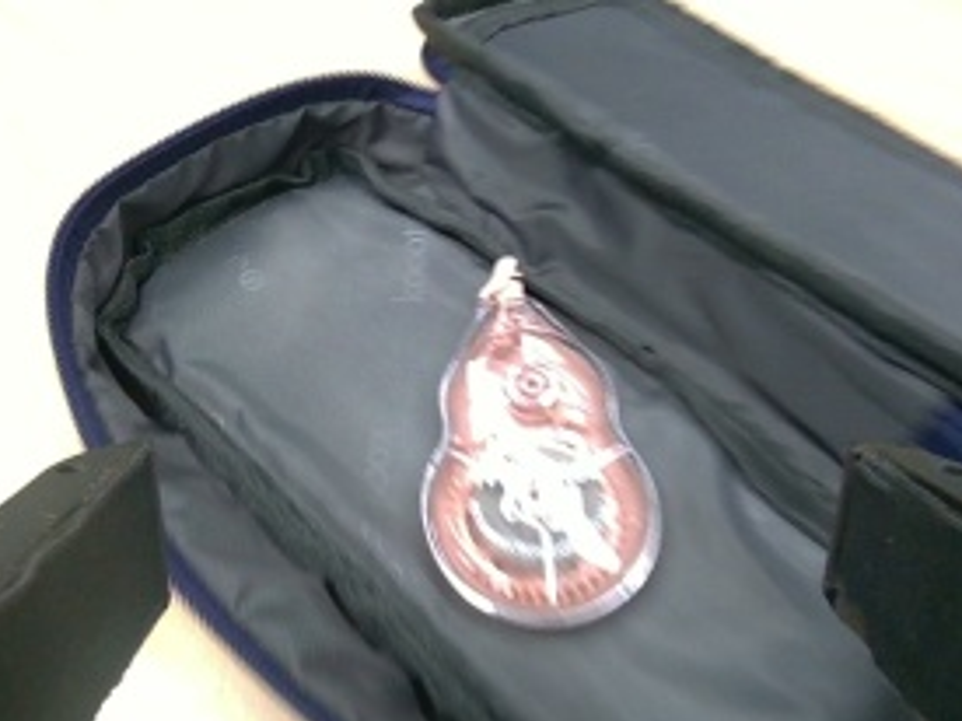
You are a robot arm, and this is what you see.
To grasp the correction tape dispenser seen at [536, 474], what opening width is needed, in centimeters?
5.5 centimeters
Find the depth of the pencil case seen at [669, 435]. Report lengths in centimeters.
19.1 centimeters
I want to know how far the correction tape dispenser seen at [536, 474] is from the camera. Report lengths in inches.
7.3 inches
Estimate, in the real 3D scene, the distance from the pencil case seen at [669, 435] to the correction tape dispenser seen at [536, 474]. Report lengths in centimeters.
3.6 centimeters
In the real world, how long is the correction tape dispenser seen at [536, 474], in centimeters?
7.7 centimeters
